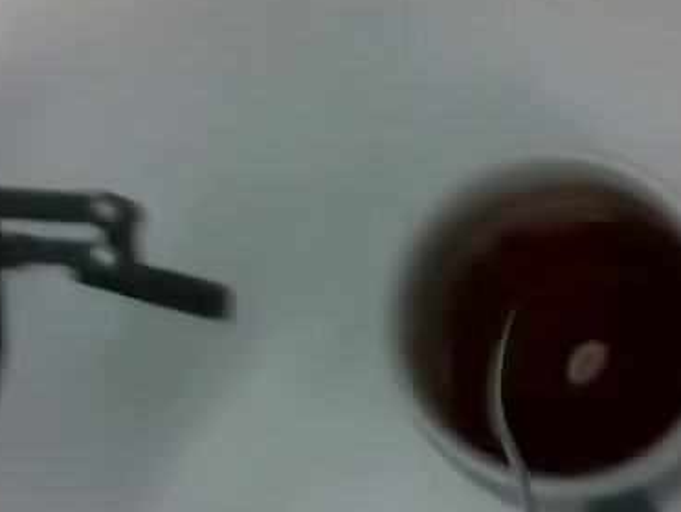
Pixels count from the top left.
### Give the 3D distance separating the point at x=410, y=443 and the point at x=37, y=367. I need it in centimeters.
13.9 cm

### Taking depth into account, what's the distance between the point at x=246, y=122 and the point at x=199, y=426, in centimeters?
10.6 cm

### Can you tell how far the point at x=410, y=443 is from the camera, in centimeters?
34.7 cm

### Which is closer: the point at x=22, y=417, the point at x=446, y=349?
the point at x=446, y=349

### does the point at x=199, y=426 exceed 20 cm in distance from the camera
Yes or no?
yes

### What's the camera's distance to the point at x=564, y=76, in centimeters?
35.6 cm

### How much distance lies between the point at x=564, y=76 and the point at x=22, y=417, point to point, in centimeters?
21.8 cm

